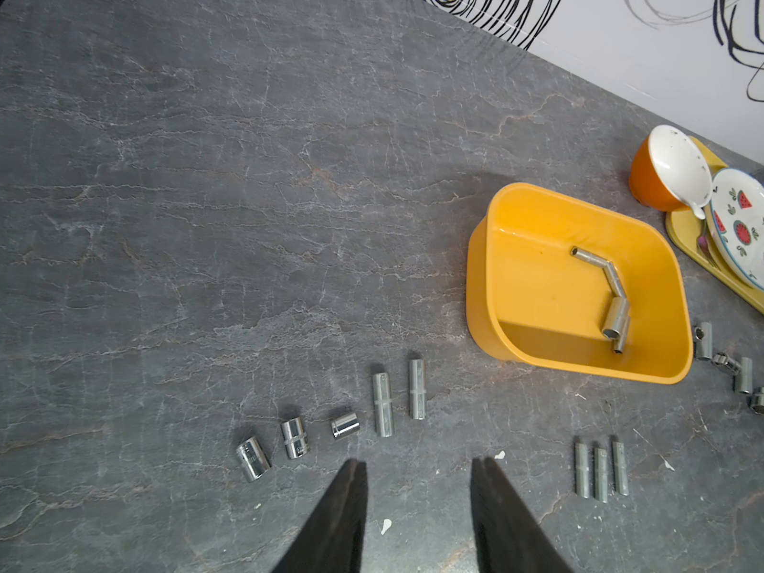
Question: Find: distance between gripper tips and the thick socket at 291,428.
[A] 7.0 inches
[B] 14.1 inches
[C] 1.7 inches
[D] 3.4 inches
Answer: A

Question: does the tool need to go right to center on the long silver socket at 380,378
[A] No
[B] Yes
Answer: A

Question: Depth to the long silver socket at 380,378, please.
[A] 10.8 inches
[B] 23.5 inches
Answer: A

